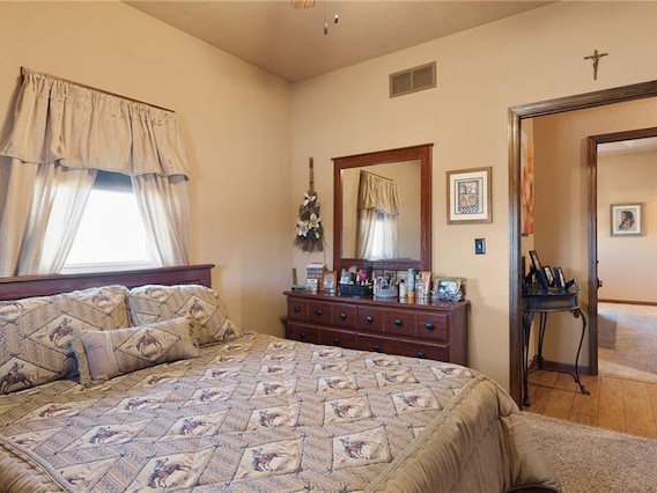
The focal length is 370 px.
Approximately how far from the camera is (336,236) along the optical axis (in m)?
3.68

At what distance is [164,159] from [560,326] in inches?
154

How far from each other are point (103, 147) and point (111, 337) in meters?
1.26

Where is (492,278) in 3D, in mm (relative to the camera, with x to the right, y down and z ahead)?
(1252, 243, 2849)

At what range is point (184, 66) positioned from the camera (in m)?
2.93

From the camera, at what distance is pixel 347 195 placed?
362 cm

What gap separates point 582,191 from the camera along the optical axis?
3.65 m

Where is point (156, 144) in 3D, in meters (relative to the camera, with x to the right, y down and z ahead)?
(-1.21, -0.72, 2.65)

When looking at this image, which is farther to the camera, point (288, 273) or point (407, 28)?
point (288, 273)

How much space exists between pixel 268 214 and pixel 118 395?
2309 mm

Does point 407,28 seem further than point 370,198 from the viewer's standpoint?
No

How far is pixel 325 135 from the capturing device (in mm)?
3739

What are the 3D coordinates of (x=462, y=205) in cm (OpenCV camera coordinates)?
(106, -33, 296)

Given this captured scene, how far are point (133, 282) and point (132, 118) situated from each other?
1110 mm

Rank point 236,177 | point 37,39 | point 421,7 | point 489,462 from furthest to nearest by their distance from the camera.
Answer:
point 236,177
point 421,7
point 37,39
point 489,462

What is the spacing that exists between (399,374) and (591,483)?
127 centimetres

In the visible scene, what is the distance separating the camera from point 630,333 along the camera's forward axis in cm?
492

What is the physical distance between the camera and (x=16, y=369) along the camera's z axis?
1.64 meters

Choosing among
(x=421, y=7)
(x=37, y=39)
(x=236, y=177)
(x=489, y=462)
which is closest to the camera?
(x=489, y=462)

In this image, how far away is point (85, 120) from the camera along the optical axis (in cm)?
231

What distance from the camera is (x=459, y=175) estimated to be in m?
2.97

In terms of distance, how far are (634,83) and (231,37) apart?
2.87m

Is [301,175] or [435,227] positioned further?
[301,175]
